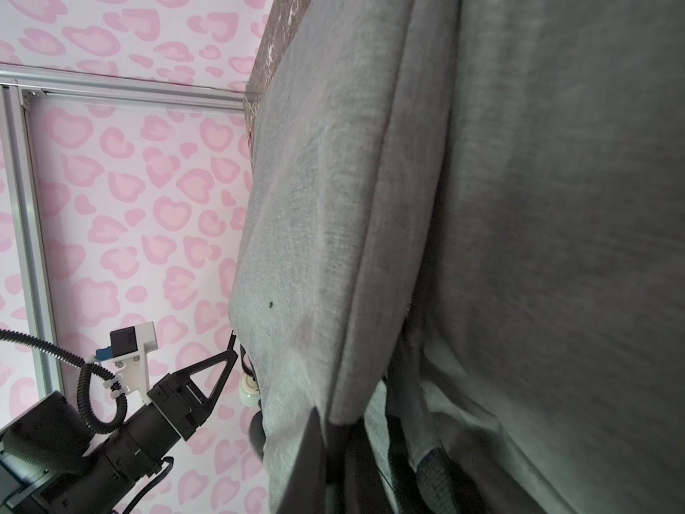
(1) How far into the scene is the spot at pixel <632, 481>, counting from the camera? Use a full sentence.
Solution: The z-distance from the camera to the spot at pixel <632, 481> is 6.9cm.
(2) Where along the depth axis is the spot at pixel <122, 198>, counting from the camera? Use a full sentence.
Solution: The spot at pixel <122, 198> lies at roughly 56.3cm from the camera.
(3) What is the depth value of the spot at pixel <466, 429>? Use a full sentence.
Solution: From the lens, the spot at pixel <466, 429> is about 12.3cm away.
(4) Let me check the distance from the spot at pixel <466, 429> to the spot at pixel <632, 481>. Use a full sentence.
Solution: The spot at pixel <632, 481> lies at a distance from the spot at pixel <466, 429> of about 5.9cm.
